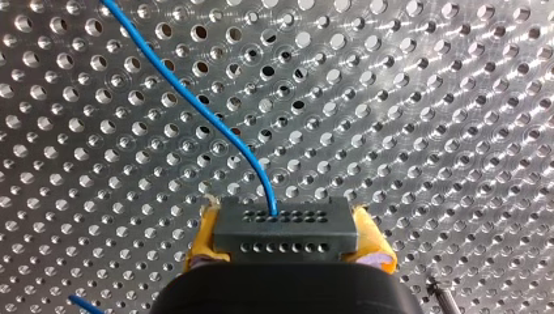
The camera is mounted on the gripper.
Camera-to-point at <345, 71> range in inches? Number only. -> 9.2
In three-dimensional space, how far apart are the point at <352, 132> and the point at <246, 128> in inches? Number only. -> 2.7
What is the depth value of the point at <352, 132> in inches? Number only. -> 9.9
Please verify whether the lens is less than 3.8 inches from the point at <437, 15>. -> No
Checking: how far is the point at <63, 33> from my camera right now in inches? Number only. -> 9.0
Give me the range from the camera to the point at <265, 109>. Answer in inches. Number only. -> 9.7
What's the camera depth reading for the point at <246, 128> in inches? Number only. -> 9.9
